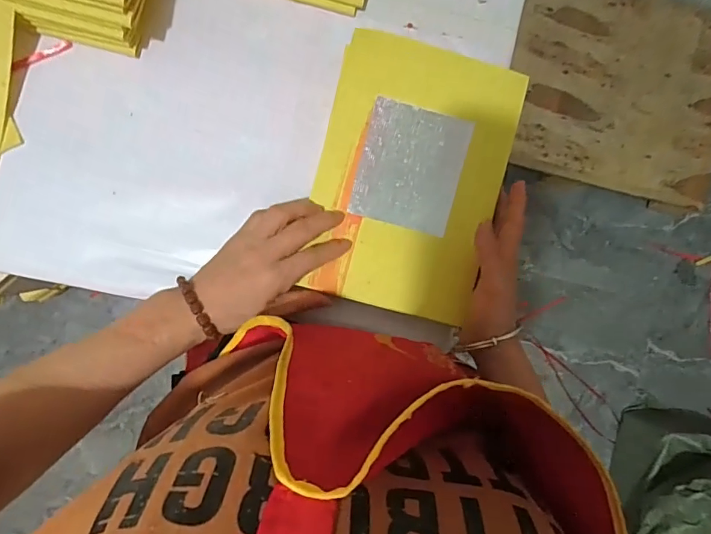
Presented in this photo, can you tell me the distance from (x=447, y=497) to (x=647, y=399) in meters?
1.562

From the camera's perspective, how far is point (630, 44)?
1.264 metres

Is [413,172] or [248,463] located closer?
[248,463]

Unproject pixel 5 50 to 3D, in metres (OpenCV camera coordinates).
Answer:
(-0.294, -0.182, 0.392)

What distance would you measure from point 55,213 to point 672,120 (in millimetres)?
1483

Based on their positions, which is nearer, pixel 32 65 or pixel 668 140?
pixel 32 65

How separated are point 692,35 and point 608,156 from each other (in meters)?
0.400

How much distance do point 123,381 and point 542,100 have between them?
128.7 cm

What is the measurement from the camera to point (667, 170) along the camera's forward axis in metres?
1.288

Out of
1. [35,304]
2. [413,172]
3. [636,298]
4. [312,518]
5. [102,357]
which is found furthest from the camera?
[636,298]

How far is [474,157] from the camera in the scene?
412 millimetres

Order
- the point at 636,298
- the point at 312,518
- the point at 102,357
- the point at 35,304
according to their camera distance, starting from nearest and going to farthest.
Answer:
the point at 312,518 < the point at 102,357 < the point at 35,304 < the point at 636,298

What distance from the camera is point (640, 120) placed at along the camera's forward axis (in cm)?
128.4

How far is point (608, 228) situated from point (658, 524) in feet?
2.544

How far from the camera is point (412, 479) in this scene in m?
0.198

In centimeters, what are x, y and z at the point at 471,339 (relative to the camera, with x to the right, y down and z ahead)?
(9.5, 5.9, 38.1)

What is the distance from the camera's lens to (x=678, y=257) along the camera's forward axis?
4.653ft

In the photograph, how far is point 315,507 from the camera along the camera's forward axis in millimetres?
169

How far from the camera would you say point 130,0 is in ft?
1.210

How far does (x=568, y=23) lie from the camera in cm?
126.5

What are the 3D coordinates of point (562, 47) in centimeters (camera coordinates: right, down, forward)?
(56.5, -59.7, 127.3)

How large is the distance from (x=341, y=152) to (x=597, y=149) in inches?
44.59
